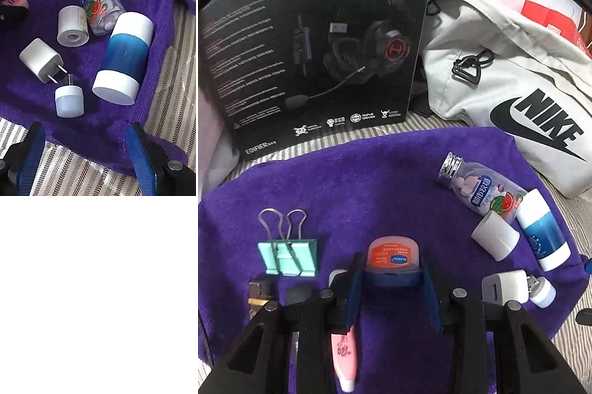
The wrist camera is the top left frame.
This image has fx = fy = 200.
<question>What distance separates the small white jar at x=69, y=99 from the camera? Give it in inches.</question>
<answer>6.1</answer>
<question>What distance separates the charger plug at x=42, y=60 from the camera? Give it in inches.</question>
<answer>6.6</answer>
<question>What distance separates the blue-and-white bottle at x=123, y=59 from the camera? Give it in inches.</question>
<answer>5.9</answer>
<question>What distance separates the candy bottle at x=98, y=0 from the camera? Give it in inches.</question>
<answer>7.0</answer>
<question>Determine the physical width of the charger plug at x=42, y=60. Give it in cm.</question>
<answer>3.7</answer>
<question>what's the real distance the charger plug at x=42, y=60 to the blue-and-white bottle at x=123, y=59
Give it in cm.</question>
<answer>6.8</answer>
